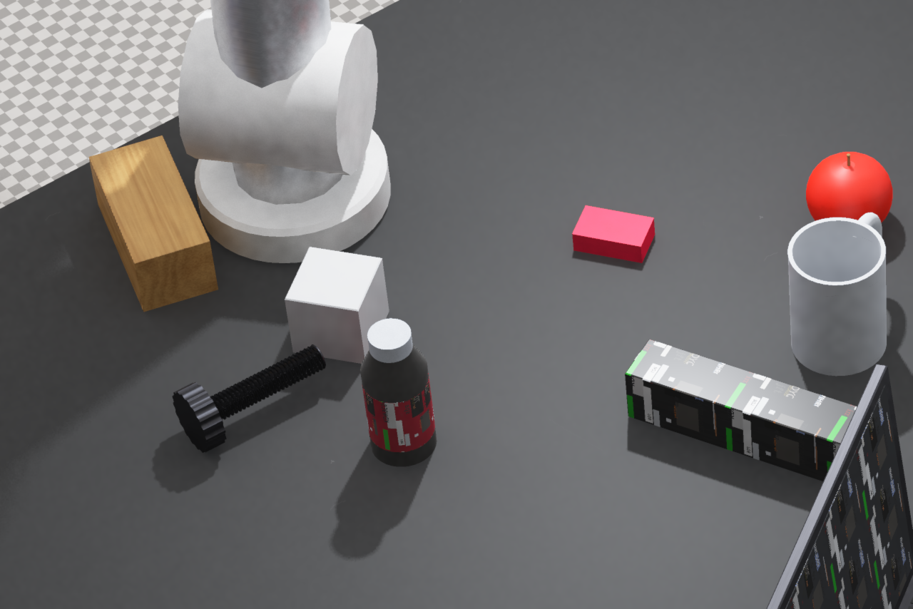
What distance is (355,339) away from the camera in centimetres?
287.6

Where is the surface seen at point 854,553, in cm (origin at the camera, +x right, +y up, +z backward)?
(25.3, -15.8, -256.3)

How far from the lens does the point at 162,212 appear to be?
2.952 metres

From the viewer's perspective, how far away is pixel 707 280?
2925 millimetres

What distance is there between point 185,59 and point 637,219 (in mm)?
350

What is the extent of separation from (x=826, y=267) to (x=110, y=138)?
1.553m

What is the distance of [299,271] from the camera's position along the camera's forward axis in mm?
2887

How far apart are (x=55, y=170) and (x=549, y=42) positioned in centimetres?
122.2

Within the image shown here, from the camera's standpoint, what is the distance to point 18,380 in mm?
2911

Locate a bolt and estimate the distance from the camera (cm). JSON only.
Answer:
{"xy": [227, 402], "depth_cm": 283.6}

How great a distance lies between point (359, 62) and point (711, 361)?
35.1 centimetres

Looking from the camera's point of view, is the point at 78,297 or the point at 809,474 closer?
the point at 809,474

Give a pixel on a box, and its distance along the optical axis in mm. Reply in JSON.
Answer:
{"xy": [736, 409], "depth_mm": 2770}

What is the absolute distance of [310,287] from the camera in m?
2.875

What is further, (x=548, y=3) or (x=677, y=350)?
(x=548, y=3)

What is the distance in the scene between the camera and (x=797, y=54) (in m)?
3.093

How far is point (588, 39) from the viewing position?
312.6cm

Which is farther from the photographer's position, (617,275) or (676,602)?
(617,275)

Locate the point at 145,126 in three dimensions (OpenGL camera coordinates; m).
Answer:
(-0.331, 0.189, -4.282)
